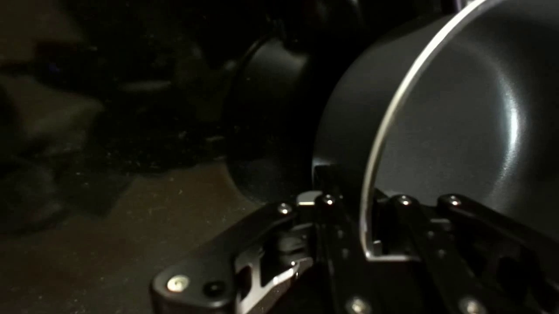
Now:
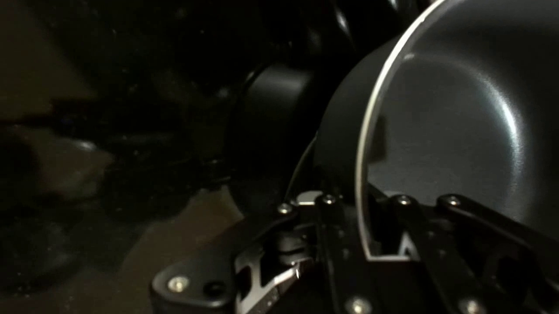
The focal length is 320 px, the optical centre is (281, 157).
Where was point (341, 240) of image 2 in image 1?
on the gripper
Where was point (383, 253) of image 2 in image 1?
on the gripper
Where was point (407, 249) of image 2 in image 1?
on the gripper
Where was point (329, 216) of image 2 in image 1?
on the gripper
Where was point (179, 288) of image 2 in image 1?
on the gripper
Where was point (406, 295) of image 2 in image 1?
on the gripper
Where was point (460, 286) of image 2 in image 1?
on the gripper
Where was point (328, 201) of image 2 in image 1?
on the gripper
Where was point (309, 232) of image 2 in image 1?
on the gripper
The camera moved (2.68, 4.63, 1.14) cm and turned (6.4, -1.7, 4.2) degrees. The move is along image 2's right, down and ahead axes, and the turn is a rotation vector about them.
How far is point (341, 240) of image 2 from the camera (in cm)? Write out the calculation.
In image 1: it moves with the camera, so can't triangulate
Depth by eye ≈ 9.5 cm
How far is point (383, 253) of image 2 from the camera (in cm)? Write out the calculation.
In image 1: it moves with the camera, so can't triangulate
Depth by eye ≈ 11.4 cm
